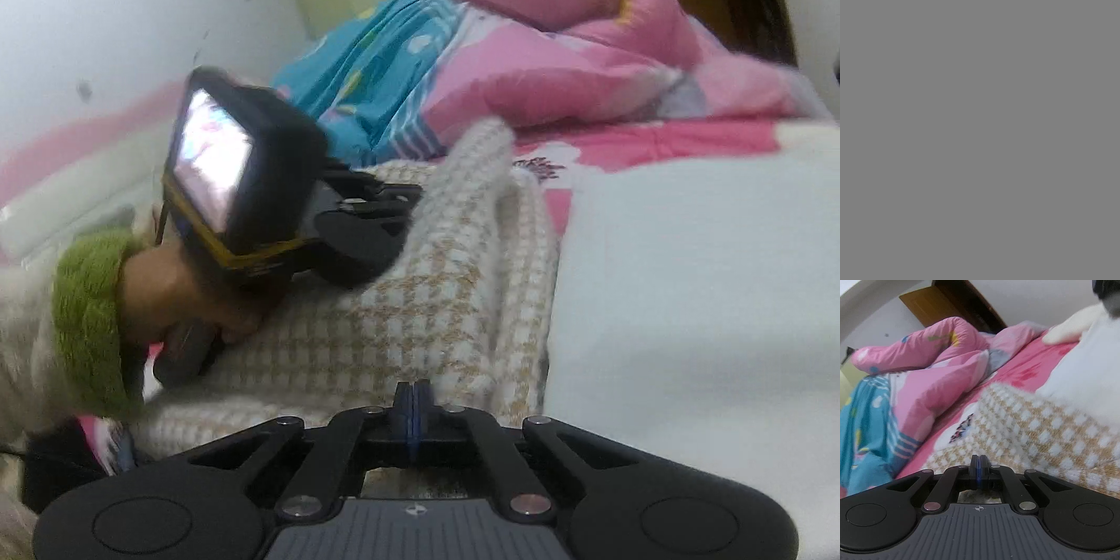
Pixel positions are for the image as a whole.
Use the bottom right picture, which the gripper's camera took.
Question: Tell me the distance from the camera to the blue patterned cover located at 863,430. I need it in cm. Reply in plain English.
Answer: The distance from the camera to the blue patterned cover located at 863,430 is 55 cm.

Question: What is the distance between the camera and the brown wooden door located at 940,304? I need it in cm. Reply in plain English.
Answer: The brown wooden door located at 940,304 appears at a camera distance of 198 cm.

Question: So how far is the brown wooden door located at 940,304 from the blue patterned cover located at 863,430? I need it in cm. Reply in plain English.
Answer: Measured point to point, the brown wooden door located at 940,304 and the blue patterned cover located at 863,430 are 234 cm apart.

Question: What is the Euclidean distance between pixel 1046,325 and the pink quilt located at 940,388? I need it in cm. Reply in plain English.
Answer: Taking depth into account, pixel 1046,325 and the pink quilt located at 940,388 are 142 cm apart.

Question: Where along the depth axis is the pink quilt located at 940,388, counting from the camera? I need it in cm. Reply in plain English.
Answer: The pink quilt located at 940,388 sits 50 cm from the camera.

